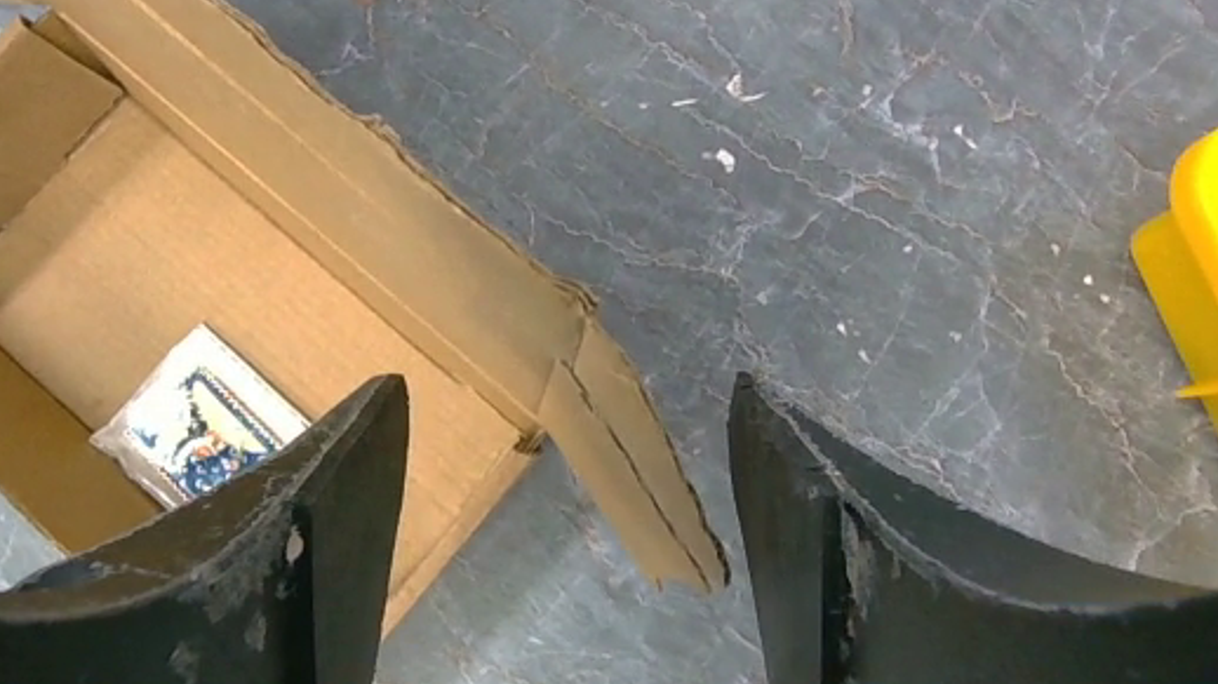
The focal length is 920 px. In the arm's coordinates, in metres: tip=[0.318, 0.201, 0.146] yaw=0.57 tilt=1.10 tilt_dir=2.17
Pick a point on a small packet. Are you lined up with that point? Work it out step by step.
Small packet: at (203, 421)
Going straight down, the gripper lands at: (588, 444)
Gap right in the image ≈ -0.119 m
Gap up in the image ≈ 0.007 m
Image right, in the arm's axes = (cos(yaw), sin(yaw)) = (cos(0.57), sin(0.57)) = (0.842, 0.540)
Image up, in the arm's axes = (-sin(yaw), cos(yaw)) = (-0.540, 0.842)
Move = gap right * image right + gap up * image up = -0.119 * (0.842, 0.540) + 0.007 * (-0.540, 0.842) = (-0.104, -0.058) m
Goal = tip + move = (0.318, 0.201) + (-0.104, -0.058) = (0.214, 0.143) m
Distance to move = sqrt((-0.104)^2 + (-0.058)^2) = 0.119 m
Lined up (within 0.02 m)? 0.119 >= 0.02, so no
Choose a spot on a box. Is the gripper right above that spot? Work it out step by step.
Box: at (137, 175)
Going straight down, the gripper lands at: (588, 444)
Gap right in the image ≈ -0.145 m
Gap up in the image ≈ 0.087 m
Image right, in the arm's axes = (cos(yaw), sin(yaw)) = (cos(0.57), sin(0.57)) = (0.842, 0.540)
Image up, in the arm's axes = (-sin(yaw), cos(yaw)) = (-0.540, 0.842)
Move = gap right * image right + gap up * image up = -0.145 * (0.842, 0.540) + 0.087 * (-0.540, 0.842) = (-0.169, -0.005) m
Goal = tip + move = (0.318, 0.201) + (-0.169, -0.005) = (0.149, 0.196) m
Distance to move = sqrt((-0.169)^2 + (-0.005)^2) = 0.169 m
Lined up (within 0.02 m)? 0.169 >= 0.02, so no
